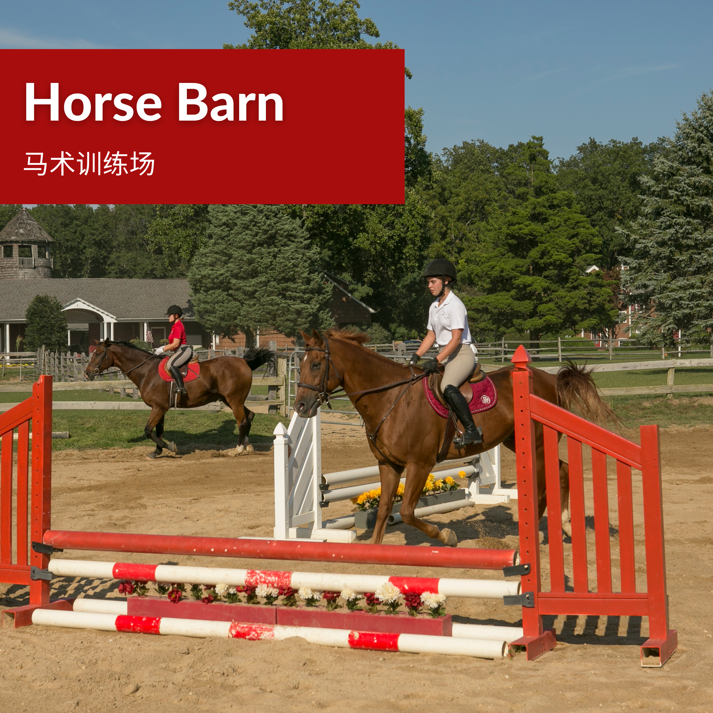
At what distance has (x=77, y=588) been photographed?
20.2 feet

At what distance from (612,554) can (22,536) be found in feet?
16.3

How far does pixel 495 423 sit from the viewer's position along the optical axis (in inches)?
265

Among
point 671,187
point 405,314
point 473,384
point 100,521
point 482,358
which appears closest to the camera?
point 473,384

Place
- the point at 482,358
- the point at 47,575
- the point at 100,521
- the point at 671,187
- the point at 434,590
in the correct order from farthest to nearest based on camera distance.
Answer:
1. the point at 482,358
2. the point at 671,187
3. the point at 100,521
4. the point at 47,575
5. the point at 434,590

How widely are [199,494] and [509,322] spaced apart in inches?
1544

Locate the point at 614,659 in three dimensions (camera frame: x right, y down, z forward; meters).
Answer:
(1.50, 1.76, 4.23)

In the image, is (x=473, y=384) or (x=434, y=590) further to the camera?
(x=473, y=384)

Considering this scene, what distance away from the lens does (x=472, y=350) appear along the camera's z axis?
258 inches

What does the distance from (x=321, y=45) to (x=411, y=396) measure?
36.1m

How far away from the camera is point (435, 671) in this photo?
4.09 metres

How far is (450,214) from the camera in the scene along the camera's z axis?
61.9 metres

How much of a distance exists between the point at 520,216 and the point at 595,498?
4320cm

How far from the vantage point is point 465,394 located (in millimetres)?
6578

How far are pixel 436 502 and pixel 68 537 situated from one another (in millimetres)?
4375

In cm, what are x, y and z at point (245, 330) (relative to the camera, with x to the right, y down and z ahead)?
(-656, -154, 4297)

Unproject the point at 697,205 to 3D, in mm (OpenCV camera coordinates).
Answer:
(14886, -6604, 31703)

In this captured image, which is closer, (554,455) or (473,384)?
(554,455)

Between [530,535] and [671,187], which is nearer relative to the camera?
[530,535]

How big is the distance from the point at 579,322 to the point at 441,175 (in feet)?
49.1

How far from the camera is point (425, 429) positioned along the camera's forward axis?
6.43 meters

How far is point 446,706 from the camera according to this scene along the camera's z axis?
3605 mm

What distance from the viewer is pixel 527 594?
4367 mm
